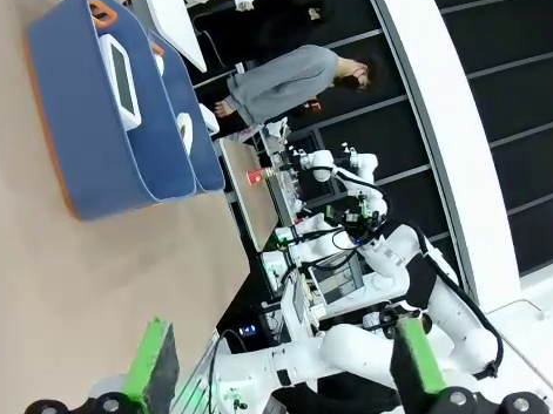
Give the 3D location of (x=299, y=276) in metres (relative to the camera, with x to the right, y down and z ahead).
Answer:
(0.147, 0.431, 2.626)

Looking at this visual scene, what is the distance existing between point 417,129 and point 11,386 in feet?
15.08

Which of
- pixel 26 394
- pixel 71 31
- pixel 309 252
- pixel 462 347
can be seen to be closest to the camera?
pixel 26 394

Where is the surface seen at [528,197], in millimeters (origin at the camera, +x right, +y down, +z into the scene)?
(2758, -112, 4093)

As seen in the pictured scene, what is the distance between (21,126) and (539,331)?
4.20 meters

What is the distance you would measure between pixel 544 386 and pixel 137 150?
3.35 m

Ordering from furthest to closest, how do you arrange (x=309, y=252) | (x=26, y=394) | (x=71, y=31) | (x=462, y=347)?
1. (x=309, y=252)
2. (x=462, y=347)
3. (x=71, y=31)
4. (x=26, y=394)

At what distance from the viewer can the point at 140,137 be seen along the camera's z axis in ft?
1.95

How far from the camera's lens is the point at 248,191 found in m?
2.23

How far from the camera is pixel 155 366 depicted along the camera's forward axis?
0.12 m

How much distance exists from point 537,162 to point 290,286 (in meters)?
3.38

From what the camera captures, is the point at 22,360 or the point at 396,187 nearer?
the point at 22,360

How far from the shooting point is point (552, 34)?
3.85 m

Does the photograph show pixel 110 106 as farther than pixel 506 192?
No

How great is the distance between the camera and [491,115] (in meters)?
4.03

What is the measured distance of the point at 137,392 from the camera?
0.10 m

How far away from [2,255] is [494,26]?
488.5 centimetres

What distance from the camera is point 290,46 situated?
2.88m

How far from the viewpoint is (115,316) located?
1.452 ft

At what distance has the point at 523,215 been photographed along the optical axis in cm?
411.8

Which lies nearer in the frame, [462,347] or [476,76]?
[462,347]

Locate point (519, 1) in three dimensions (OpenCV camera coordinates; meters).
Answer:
(2.740, -2.317, 3.853)

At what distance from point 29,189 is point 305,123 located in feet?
13.97
